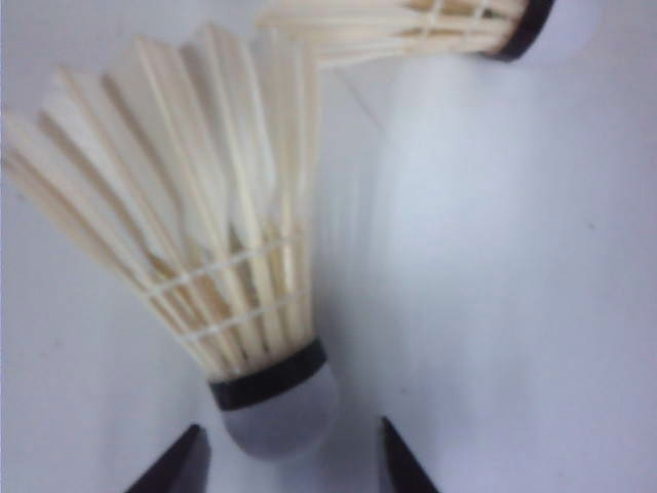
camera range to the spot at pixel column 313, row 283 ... 12.3 centimeters
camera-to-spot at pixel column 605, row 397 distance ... 11.8 centimeters
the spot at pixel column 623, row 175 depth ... 12.7 centimeters
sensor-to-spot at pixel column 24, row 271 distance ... 12.5 centimeters
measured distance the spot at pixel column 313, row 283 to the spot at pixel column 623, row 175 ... 8.9 centimeters
